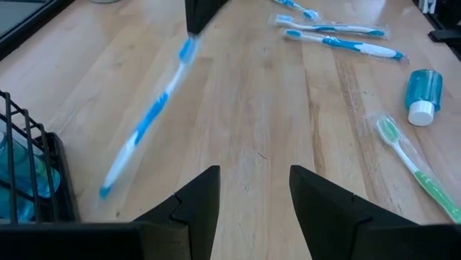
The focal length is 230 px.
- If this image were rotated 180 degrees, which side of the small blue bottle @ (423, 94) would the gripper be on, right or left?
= right
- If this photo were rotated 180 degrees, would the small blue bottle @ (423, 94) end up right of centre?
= no
